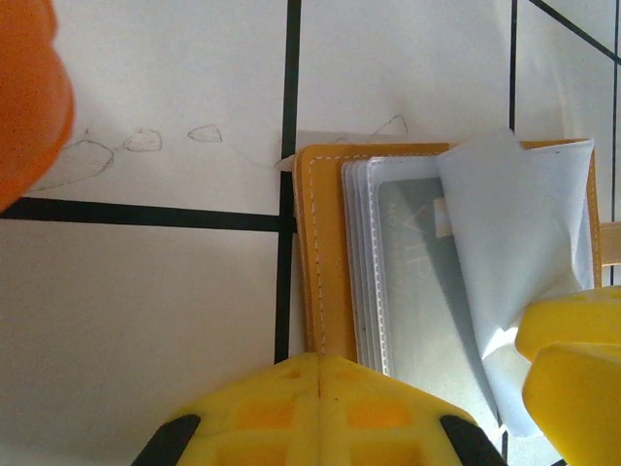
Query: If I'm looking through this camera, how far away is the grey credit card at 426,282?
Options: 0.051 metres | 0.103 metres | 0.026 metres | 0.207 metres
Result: 0.103 metres
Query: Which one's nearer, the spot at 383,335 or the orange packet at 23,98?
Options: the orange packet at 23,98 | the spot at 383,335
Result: the orange packet at 23,98
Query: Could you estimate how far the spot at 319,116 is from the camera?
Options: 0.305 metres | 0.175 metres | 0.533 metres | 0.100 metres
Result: 0.100 metres
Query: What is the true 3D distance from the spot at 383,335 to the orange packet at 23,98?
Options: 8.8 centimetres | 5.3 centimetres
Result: 8.8 centimetres
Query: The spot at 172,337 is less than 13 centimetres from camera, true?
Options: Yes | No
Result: Yes
